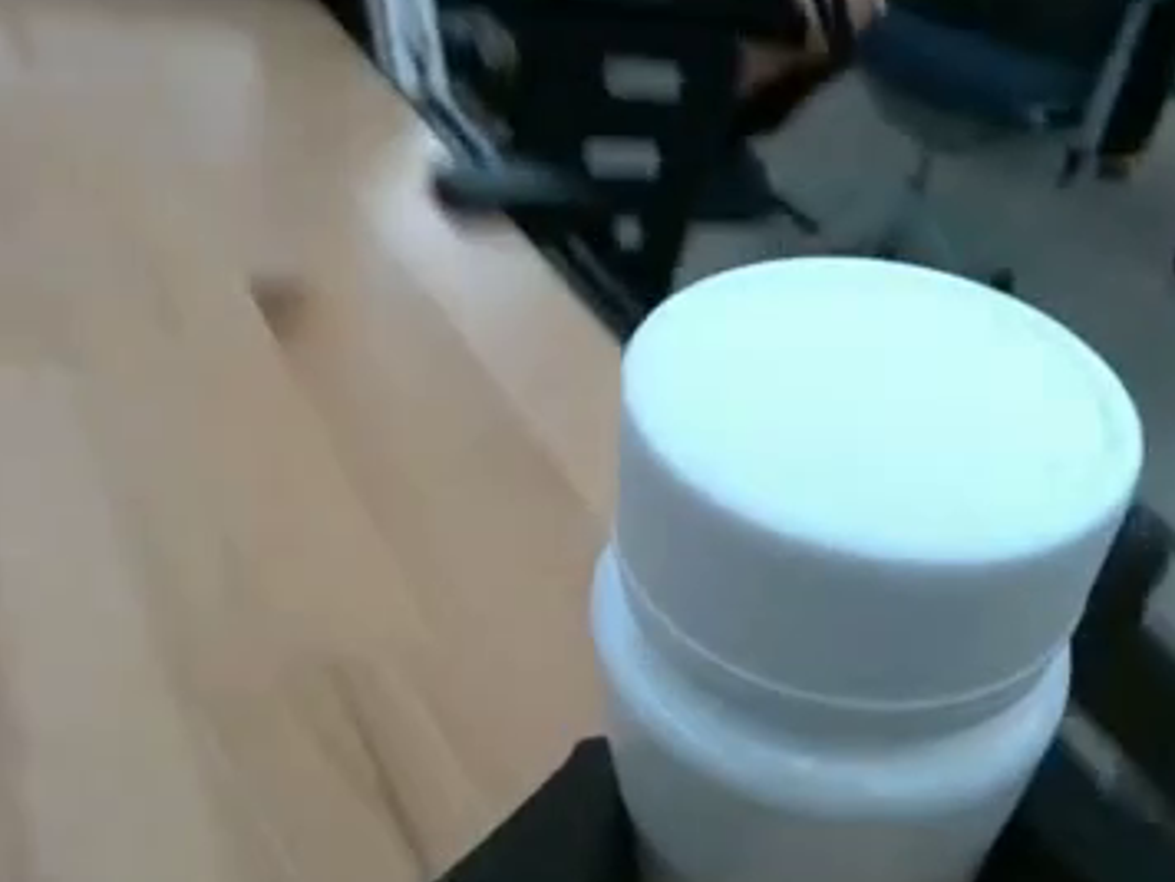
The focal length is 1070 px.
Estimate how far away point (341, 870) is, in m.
0.158
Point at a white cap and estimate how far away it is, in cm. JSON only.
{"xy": [882, 434], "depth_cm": 6.7}
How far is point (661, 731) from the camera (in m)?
0.075
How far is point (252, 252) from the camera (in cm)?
28.8
